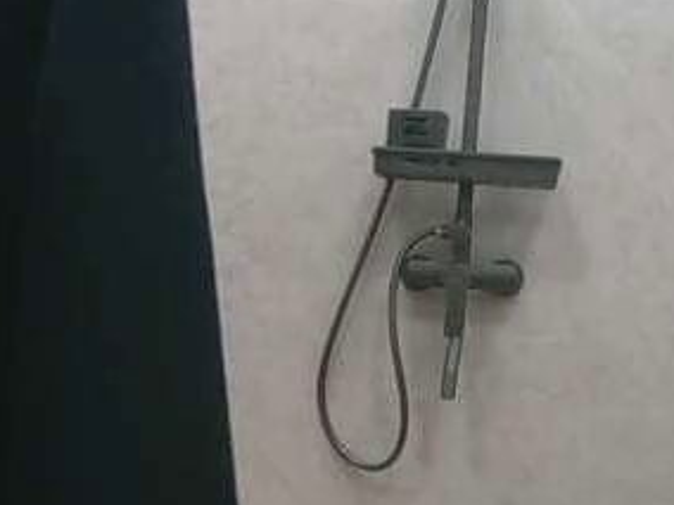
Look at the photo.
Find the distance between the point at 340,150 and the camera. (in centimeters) 155.6 cm
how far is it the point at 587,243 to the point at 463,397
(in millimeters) 321 mm
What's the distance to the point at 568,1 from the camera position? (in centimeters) 148.5 cm
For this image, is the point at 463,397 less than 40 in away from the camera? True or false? False
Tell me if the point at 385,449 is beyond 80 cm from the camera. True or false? True
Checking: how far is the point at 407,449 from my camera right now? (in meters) 1.538 m
